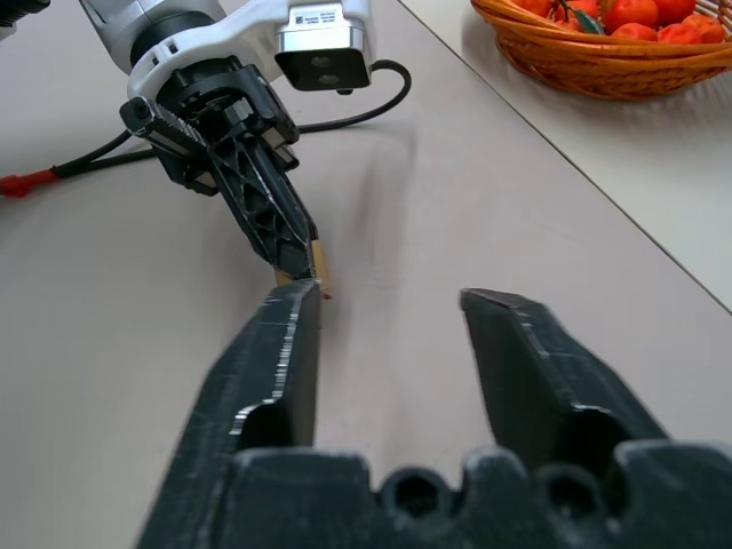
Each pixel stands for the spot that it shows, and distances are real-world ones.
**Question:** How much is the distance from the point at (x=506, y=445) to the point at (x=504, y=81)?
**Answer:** 38.8 cm

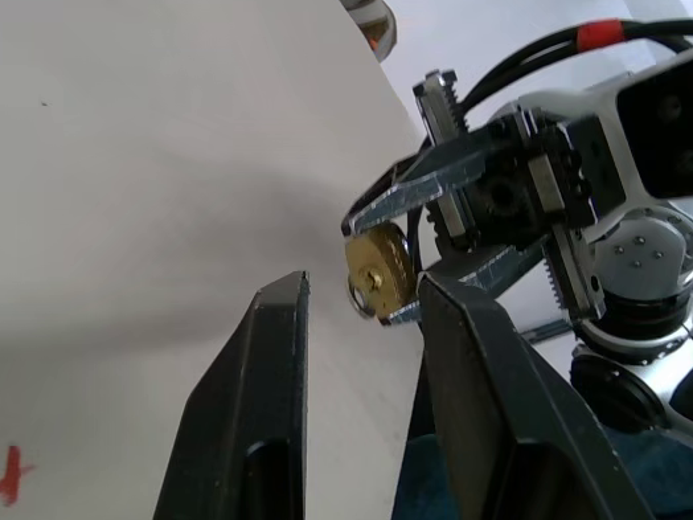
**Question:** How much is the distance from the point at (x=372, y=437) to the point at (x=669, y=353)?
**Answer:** 19.7 cm

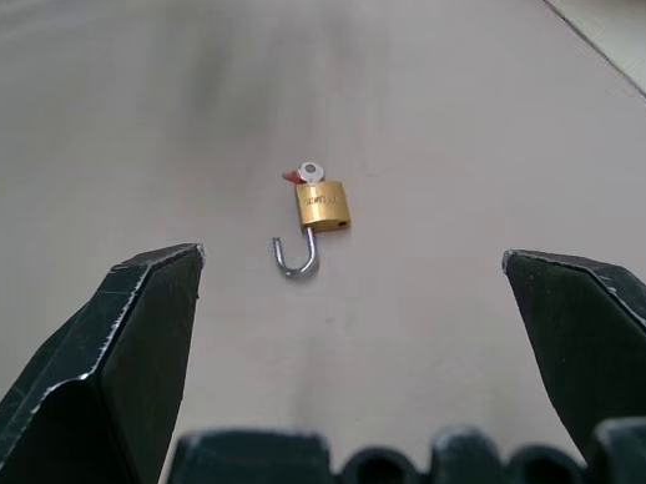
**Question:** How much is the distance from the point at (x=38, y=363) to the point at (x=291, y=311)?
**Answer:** 15.7 cm

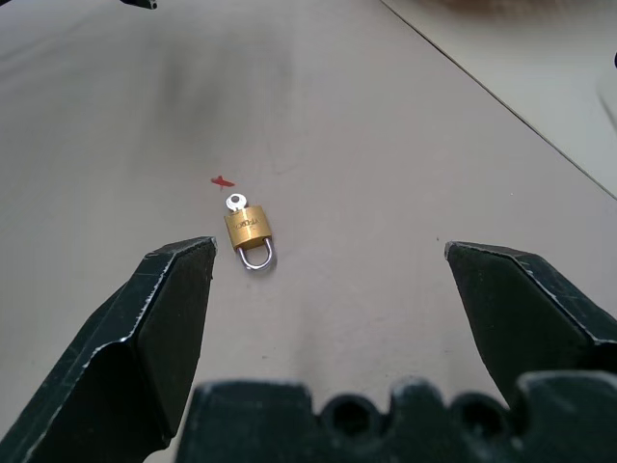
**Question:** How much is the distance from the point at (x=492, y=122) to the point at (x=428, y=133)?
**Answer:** 5.1 cm

